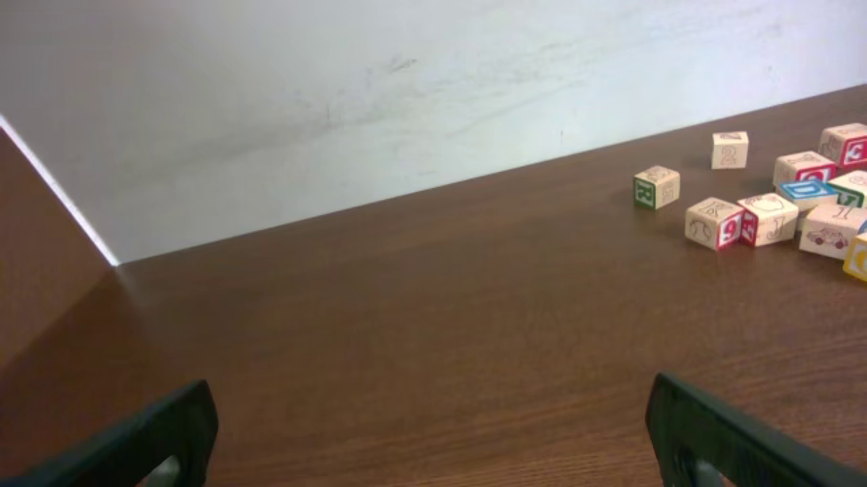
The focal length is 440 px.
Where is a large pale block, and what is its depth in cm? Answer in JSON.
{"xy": [835, 222], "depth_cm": 30.9}
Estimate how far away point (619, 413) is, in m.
0.260
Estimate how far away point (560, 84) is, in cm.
56.2
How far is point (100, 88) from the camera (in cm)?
56.3
